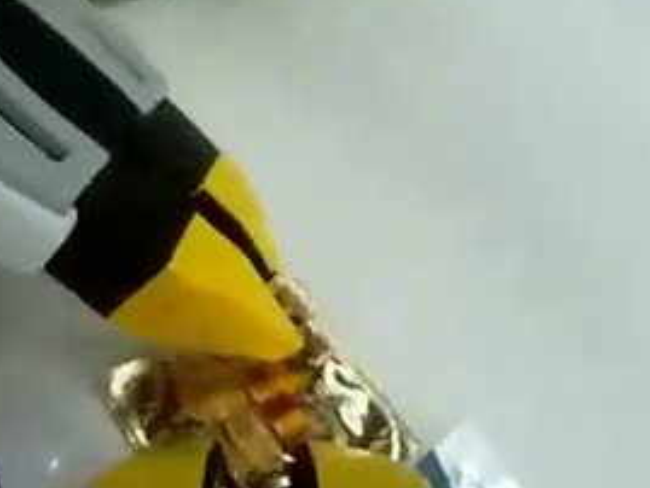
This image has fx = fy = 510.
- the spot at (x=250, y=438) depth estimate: 12.6 cm
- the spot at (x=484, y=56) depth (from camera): 27.3 cm
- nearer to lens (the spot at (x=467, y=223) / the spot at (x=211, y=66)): the spot at (x=467, y=223)
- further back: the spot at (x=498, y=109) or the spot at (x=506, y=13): the spot at (x=506, y=13)
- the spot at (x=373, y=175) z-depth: 19.8 cm
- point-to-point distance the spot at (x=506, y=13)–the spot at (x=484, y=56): 8.5 cm
